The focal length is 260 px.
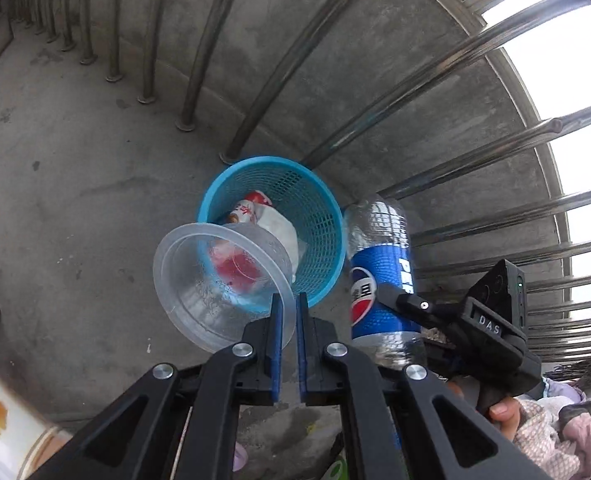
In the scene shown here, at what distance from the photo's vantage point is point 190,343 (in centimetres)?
49.0

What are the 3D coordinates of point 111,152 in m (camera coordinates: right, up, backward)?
(-0.439, 0.209, -0.470)

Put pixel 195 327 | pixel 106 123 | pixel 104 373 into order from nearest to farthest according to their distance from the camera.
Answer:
pixel 195 327 → pixel 104 373 → pixel 106 123

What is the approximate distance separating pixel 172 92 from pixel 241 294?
0.63 m

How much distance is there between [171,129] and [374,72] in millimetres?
493

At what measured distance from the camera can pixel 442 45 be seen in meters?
0.28

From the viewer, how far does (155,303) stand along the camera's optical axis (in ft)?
1.55

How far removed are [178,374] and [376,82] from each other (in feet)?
1.73

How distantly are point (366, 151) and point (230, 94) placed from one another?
385 mm

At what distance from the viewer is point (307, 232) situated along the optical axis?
20.40 inches

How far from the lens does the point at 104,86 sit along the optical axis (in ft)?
1.52

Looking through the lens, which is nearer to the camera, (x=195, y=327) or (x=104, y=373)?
(x=195, y=327)

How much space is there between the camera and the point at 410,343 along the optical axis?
0.18m

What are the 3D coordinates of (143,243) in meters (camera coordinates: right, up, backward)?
(-0.329, -0.007, -0.484)

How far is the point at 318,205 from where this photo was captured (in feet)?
1.54

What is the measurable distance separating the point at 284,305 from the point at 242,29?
565mm

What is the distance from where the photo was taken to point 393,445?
0.04 metres

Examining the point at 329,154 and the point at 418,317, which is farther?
the point at 329,154

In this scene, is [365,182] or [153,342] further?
[365,182]

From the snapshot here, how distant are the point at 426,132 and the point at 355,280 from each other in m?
0.41

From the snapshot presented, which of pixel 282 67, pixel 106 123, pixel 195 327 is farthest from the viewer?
pixel 106 123

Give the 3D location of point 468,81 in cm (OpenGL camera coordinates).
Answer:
(31.0, 28.0, -31.1)

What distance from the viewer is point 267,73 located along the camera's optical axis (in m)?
0.49
